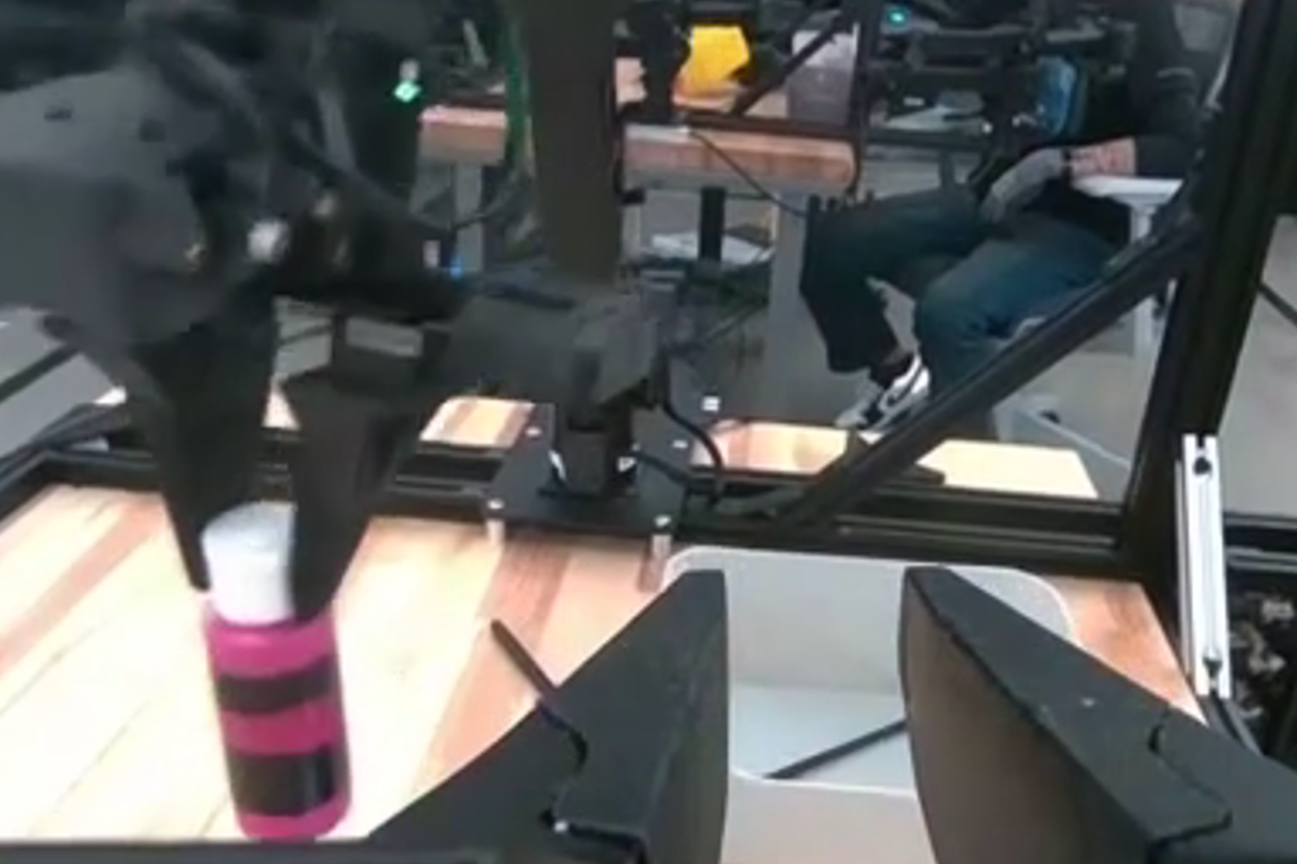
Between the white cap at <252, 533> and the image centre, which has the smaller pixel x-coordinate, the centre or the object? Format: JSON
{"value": "the object"}
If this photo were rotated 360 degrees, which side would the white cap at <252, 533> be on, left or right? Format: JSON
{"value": "left"}
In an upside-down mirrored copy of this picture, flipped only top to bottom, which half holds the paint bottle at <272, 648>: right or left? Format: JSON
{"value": "left"}
